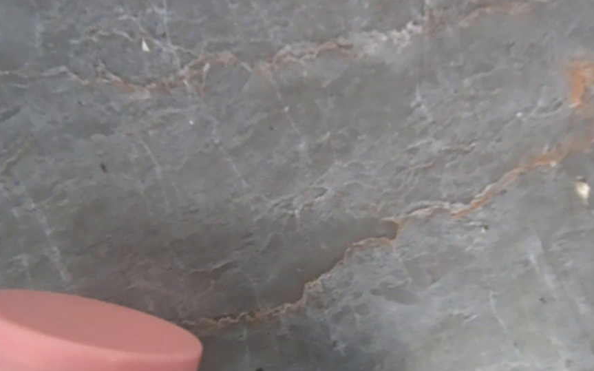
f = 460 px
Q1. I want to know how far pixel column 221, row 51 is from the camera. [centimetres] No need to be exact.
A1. About 13 centimetres

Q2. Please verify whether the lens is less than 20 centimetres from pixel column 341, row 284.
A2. Yep

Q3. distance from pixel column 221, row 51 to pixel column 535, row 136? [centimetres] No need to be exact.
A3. About 9 centimetres

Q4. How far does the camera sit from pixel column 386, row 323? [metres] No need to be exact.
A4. About 0.12 metres

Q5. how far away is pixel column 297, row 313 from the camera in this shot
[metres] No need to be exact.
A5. About 0.12 metres

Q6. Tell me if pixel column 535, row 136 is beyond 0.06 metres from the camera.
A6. Yep

